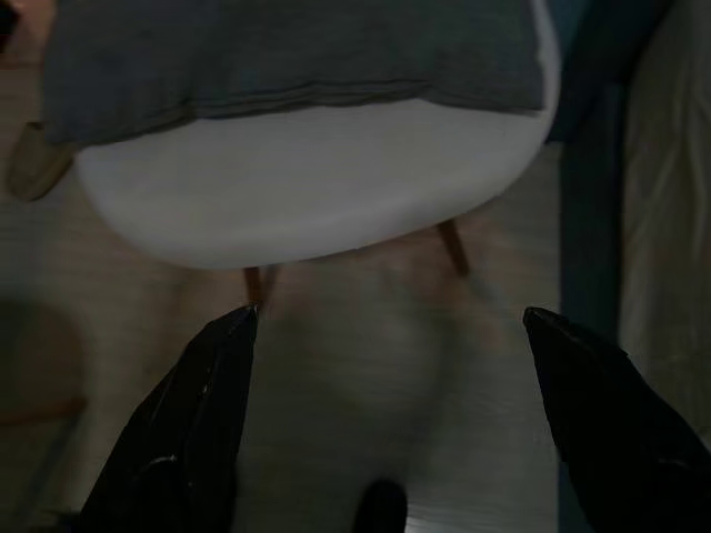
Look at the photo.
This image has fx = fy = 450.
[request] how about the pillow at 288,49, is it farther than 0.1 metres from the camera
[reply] Yes.
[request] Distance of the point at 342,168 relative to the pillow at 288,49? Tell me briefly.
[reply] Best guess: 0.101 metres.
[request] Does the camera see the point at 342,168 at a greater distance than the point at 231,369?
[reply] Yes.
